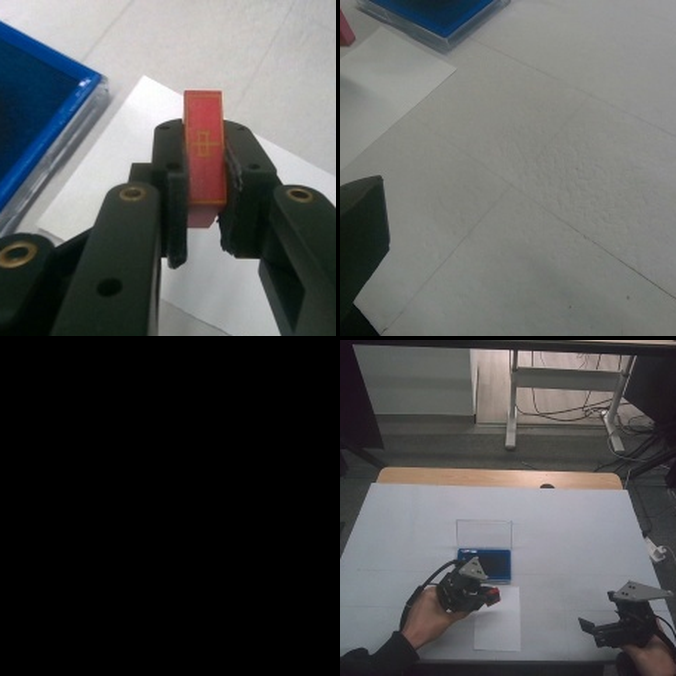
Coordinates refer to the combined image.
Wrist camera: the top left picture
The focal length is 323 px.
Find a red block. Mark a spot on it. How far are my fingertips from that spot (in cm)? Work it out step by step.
Where the fingertips would meet: at (190, 163), depth ~ 10.8 cm
Red block: at (204, 156), depth ~ 10.0 cm
Forward = object depth - fingertip depth = 10.0 - 10.8 = -0.8 cm
Right of the fingertips ~ 0.4 cm
Down from the fingertips ~ -0.2 cm
Distance = sqrt(forward**2 + right**2 + down**2) = sqrt((-0.8)**2 + 0.4**2 + (-0.2)**2) = 0.9 cm
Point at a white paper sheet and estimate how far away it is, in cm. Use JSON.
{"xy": [122, 139], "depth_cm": 17.2}
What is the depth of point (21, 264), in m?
0.060
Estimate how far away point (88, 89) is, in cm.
16.3
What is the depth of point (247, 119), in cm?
18.6
